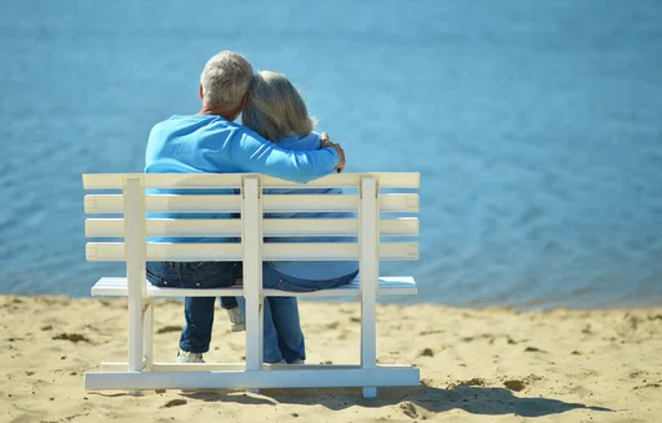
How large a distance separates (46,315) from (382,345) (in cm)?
221

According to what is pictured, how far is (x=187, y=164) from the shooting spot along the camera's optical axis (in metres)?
8.56

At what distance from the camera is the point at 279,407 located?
8144mm

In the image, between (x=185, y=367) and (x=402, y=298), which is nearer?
(x=185, y=367)

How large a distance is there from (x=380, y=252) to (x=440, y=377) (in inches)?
66.3

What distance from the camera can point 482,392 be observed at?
29.7 feet

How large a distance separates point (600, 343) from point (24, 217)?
364 inches

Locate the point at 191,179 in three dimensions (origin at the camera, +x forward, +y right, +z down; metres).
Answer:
(8.20, -0.55, -0.13)

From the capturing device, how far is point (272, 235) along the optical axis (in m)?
8.40

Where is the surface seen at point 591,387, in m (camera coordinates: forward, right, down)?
(9.40, 1.17, 0.79)

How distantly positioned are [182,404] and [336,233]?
3.03 feet

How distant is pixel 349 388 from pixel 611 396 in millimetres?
1131

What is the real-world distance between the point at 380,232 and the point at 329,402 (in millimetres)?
717

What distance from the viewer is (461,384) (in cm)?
946

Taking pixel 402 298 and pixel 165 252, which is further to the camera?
pixel 402 298

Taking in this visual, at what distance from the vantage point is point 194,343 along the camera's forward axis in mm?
9036

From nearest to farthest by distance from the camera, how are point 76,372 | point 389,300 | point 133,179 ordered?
point 133,179, point 76,372, point 389,300

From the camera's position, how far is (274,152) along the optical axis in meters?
8.20

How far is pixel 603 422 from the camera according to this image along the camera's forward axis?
25.7 ft

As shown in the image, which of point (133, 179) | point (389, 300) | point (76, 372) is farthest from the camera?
point (389, 300)

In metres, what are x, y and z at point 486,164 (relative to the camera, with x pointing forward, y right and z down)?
(24.85, 1.85, -0.56)

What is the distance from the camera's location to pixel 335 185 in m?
8.33
